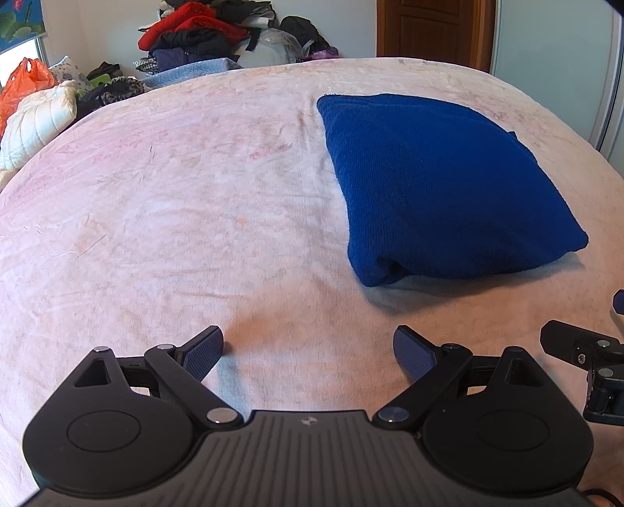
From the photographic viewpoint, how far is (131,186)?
283mm

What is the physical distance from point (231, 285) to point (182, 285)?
0.036 meters

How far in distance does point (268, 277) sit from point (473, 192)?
160 millimetres

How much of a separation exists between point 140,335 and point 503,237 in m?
0.247

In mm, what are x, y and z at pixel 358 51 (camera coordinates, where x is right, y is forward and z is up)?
(398, 1921, 1700)

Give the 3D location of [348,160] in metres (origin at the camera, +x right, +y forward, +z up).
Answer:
(0.028, 0.204, 0.072)

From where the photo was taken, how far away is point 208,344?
0.121 metres

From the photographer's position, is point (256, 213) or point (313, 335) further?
point (256, 213)

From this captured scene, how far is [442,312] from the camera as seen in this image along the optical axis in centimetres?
16.0

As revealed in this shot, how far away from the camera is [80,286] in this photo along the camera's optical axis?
190mm

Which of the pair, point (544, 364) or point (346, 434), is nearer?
point (346, 434)

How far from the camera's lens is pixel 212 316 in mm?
170

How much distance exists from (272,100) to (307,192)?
271 millimetres

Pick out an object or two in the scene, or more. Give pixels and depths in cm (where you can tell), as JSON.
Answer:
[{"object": "bed", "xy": [155, 202], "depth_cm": 25.4}, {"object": "orange bag", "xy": [23, 82]}, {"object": "folded blue garment", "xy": [437, 183], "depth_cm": 19.8}]

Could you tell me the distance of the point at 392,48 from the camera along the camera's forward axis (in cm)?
183.7

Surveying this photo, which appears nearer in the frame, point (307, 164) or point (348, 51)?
point (307, 164)

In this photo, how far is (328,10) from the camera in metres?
1.651

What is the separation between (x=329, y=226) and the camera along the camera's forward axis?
0.215 meters
